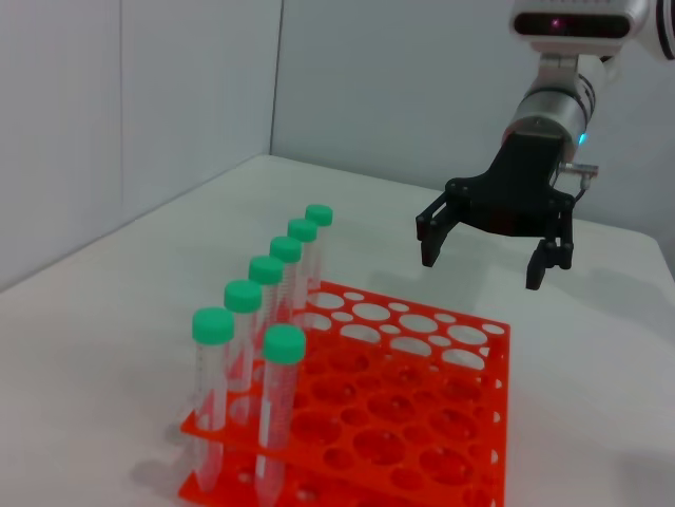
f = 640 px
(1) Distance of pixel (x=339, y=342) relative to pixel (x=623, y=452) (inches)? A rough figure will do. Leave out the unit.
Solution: 9
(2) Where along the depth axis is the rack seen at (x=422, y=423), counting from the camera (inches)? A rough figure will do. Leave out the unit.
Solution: 15
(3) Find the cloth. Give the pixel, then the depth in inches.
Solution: No cloth in view.
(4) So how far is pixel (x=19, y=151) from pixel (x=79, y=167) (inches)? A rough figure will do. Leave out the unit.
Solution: 3
